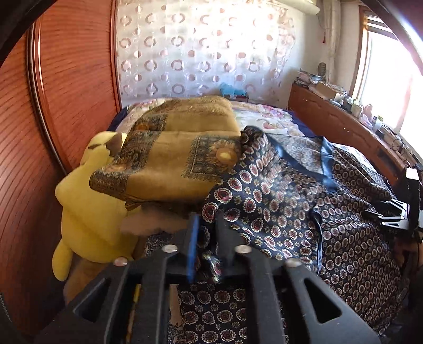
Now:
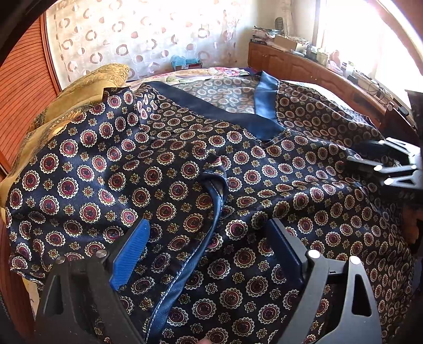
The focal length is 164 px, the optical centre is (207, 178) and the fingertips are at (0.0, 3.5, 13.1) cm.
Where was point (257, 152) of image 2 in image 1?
[327, 200]
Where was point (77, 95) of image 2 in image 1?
[207, 120]
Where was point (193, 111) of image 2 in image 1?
[290, 164]
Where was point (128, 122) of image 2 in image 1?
[264, 163]
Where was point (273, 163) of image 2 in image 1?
[333, 208]
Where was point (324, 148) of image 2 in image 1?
[356, 202]
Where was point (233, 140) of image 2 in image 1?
[318, 191]
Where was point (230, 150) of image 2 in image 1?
[317, 196]
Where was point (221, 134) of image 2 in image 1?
[313, 186]
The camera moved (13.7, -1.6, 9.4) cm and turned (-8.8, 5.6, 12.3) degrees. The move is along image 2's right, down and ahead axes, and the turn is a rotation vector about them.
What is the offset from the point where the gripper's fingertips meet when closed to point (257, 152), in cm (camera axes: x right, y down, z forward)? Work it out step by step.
Same point in image 1: (327, 200)
Lens distortion: too large to triangulate
Depth by eye ≈ 14.6 cm
Right of the camera ≈ 4.7 cm
Down from the camera ≈ -2.4 cm
From the fingertips = (right, down, depth) − fingertips = (4.7, -2.4, 14.6) − (0.0, 3.5, 13.1) = (4.7, -5.9, 1.5) cm
Would the fingertips close on that exact spot? no
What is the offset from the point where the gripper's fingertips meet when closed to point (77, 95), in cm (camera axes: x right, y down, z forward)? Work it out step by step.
Same point in image 1: (207, 120)
Lens distortion: too large to triangulate
Depth by eye ≈ 15.3 cm
Right of the camera ≈ -18.2 cm
Down from the camera ≈ -11.7 cm
From the fingertips = (right, down, depth) − fingertips = (-18.2, -11.7, 15.3) − (0.0, 3.5, 13.1) = (-18.2, -15.2, 2.2) cm
Would the fingertips close on that exact spot? no
